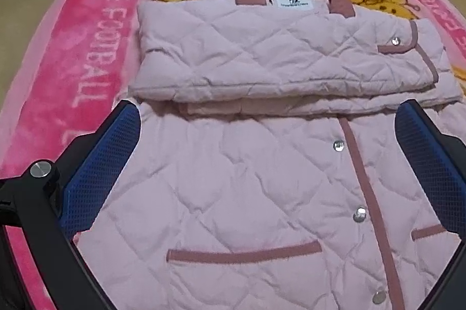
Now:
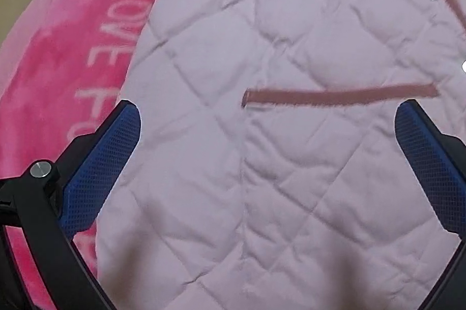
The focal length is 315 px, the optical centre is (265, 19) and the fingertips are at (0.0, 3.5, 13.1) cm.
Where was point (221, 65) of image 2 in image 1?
[150, 231]
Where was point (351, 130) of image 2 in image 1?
[243, 282]
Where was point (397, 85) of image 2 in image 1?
[283, 247]
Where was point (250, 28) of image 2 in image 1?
[172, 195]
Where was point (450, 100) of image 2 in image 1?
[332, 253]
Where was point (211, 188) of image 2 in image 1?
out of view
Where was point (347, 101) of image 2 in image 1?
[242, 260]
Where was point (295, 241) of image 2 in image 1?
out of view
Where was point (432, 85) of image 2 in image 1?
[316, 241]
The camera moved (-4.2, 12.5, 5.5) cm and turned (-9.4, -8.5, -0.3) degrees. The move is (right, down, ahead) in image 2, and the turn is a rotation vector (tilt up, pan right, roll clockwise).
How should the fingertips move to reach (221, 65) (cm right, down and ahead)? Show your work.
In image 1: (150, 231)
Lens distortion: too large to triangulate
Depth ≈ 22.4 cm
Right of the camera = (x - centre x) · depth / focal length = (221 - 265) · 22.4 / 315 = -3.1 cm
Down from the camera = (y - centre y) · depth / focal length = (65 - 19) · 22.4 / 315 = 3.3 cm
From the fingertips = (right, down, depth) - fingertips = (-3.1, 3.3, 22.4) - (0.0, 3.5, 13.1) = (-3.1, -0.2, 9.3) cm
Between the fingers? no
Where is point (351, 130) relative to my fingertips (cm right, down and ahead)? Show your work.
In image 1: (243, 282)
Lens distortion: too large to triangulate
Depth ≈ 18.5 cm
Right of the camera ≈ 5.4 cm
Down from the camera ≈ 7.1 cm
From the fingertips = (right, down, depth) - fingertips = (5.4, 7.1, 18.5) - (0.0, 3.5, 13.1) = (5.4, 3.6, 5.4) cm
Between the fingers? no
